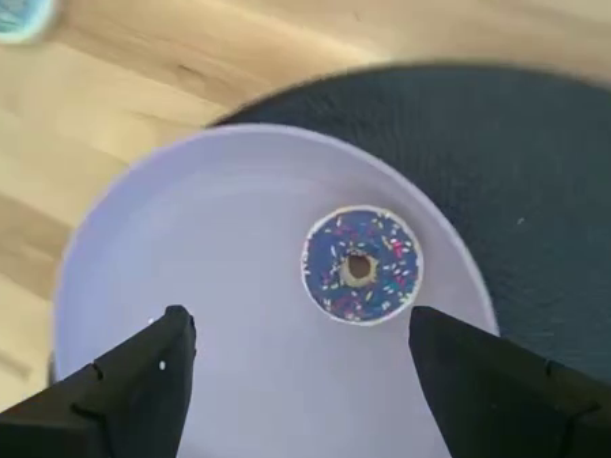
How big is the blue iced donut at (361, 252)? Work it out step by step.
Physical size ~ 4.7 cm
Edge pixels: (307, 291), (414, 238)
Size in the image = sqrt((414 - 307)**2 + (291 - 238)**2) = 119 px
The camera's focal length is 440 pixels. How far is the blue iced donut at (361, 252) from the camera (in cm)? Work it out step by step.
Distance = focal length * physical size / size in the image = 440 * 4.7 / 119 = 17.4 cm
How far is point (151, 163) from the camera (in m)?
0.19
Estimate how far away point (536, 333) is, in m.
0.18
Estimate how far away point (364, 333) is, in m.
0.19
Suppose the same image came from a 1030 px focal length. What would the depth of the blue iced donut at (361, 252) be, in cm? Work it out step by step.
Distance = focal length * physical size / size in the image = 1030 * 4.7 / 119 = 40.7 cm
